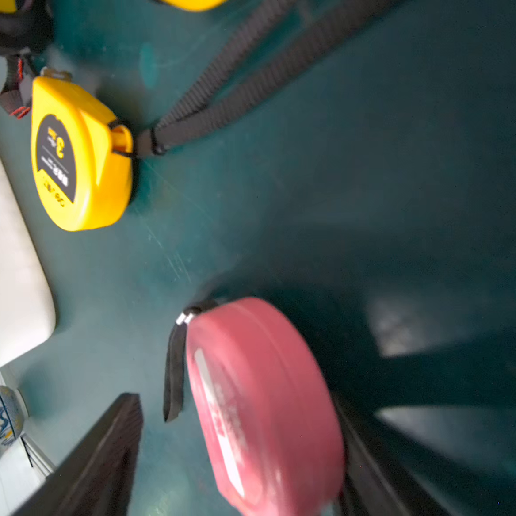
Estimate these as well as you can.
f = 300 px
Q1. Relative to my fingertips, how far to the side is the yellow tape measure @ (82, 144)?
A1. Left by 2.2 inches

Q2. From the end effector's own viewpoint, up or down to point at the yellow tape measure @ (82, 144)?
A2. Up

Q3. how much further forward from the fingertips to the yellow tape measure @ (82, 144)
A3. 2.3 inches

